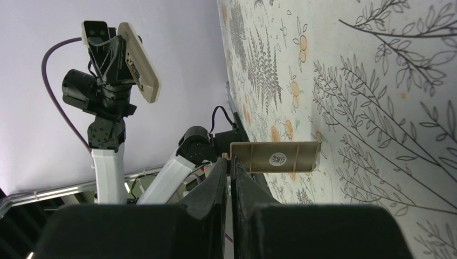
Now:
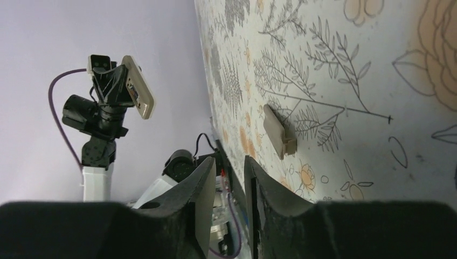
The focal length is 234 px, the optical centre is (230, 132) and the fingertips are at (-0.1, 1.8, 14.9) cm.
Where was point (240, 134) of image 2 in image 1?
[271, 134]
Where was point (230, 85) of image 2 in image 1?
[260, 68]
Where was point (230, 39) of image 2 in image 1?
[265, 7]
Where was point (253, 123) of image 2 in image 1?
[295, 134]
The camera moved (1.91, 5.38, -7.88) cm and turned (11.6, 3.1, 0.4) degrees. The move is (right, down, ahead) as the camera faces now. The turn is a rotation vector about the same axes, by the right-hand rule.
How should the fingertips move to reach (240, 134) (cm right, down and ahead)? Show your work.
Same point in image 1: (271, 134)
Lens distortion: small
With the camera's turn undone = (271, 134) rotated by (-11.6, -3.1, -0.4) degrees = (259, 182)
Shift in y = 182 − 134 = 48 px
Pixels from centre = 182 − 132 = 50 px
Depth = (focal length × move down − pixels from centre × move ahead) / shift = (234 × 5.38 − 50 × (-7.88)) / 48 = (1258.92 − (-394)) / 48 = 1652.92 / 48 = 34.4 cm
Right of the camera = (x − centre x) × depth / focal length = (240 − 230) × 34.4 / 234 = 1.5 cm
Down from the camera = (y − centre y) × depth / focal length = (134 − 132) × 34.4 / 234 = 0.3 cm
Offset = (right, down, depth) − fingertips = (1.5, 0.3, 34.4) − (-0.1, 1.8, 14.9) = (1.6, -1.5, 19.5) cm
Would closing now pinch that exact spot? no
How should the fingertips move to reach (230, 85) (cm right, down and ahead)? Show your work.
Same point in image 1: (260, 68)
Lens distortion: small
With the camera's turn undone = (260, 68) rotated by (-11.6, -3.1, -0.4) degrees = (246, 117)
Shift in y = 117 − 85 = 32 px
Pixels from centre = 117 − 132 = -15 px
Depth = (focal length × move down − pixels from centre × move ahead) / shift = (234 × 5.38 − (-15) × (-7.88)) / 32 = (1258.92 − 118.2) / 32 = 1140.72 / 32 = 35.6 cm
Right of the camera = (x − centre x) × depth / focal length = (230 − 230) × 35.6 / 234 = 0.0 cm
Down from the camera = (y − centre y) × depth / focal length = (85 − 132) × 35.6 / 234 = -7.2 cm
Offset = (right, down, depth) − fingertips = (0.0, -7.2, 35.6) − (-0.1, 1.8, 14.9) = (0.1, -9.0, 20.7) cm
Would closing now pinch that exact spot? no
